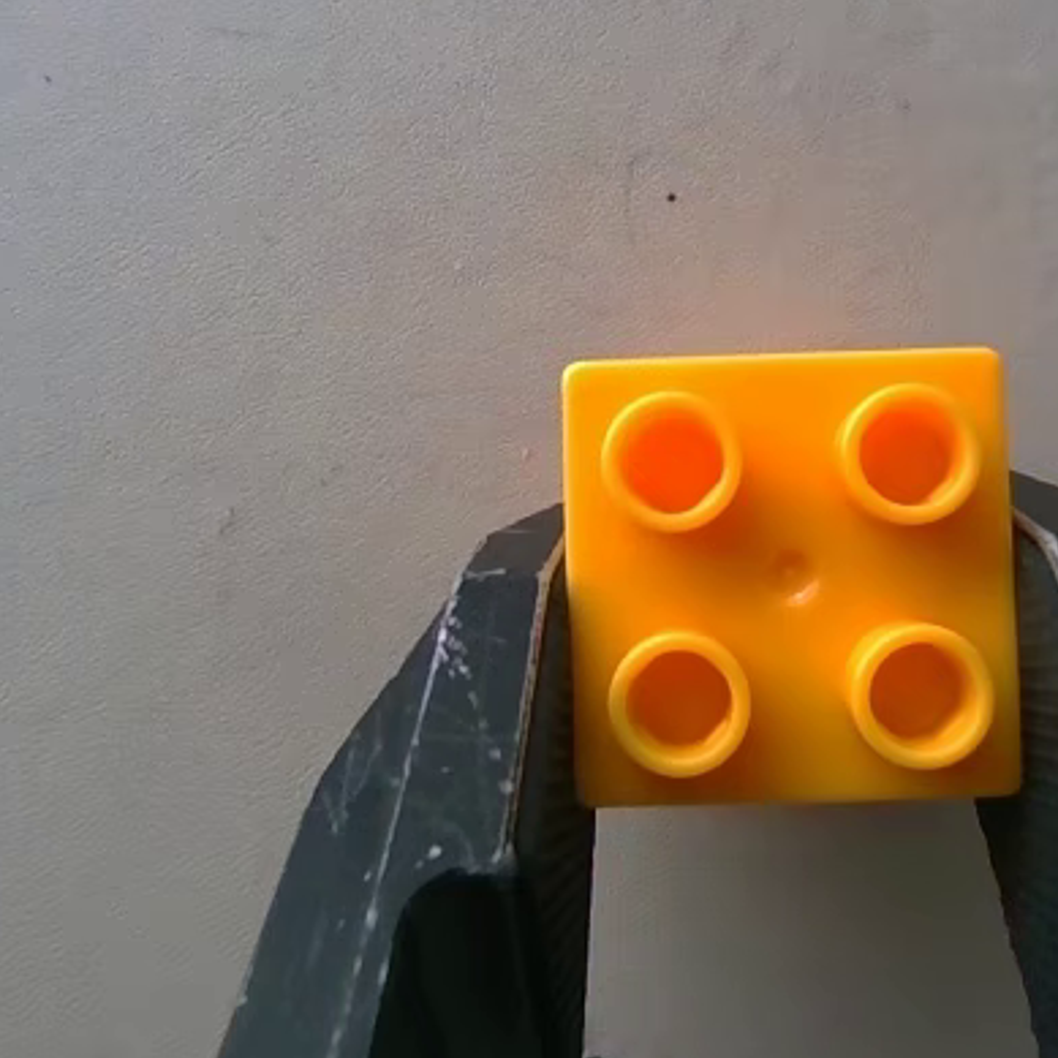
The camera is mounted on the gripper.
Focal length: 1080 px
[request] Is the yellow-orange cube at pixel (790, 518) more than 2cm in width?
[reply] Yes
